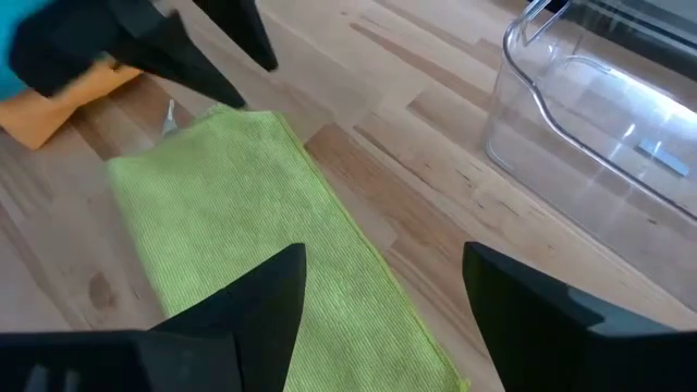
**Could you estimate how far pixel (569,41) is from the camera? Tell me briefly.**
That's 0.342 m.

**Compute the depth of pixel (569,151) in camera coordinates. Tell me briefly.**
It's about 0.298 m away.

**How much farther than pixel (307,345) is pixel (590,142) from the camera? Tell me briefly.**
My estimate is 0.045 m.

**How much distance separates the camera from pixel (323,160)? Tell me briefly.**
The depth is 0.311 m.

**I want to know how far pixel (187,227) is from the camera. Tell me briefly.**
Roughly 0.295 m.

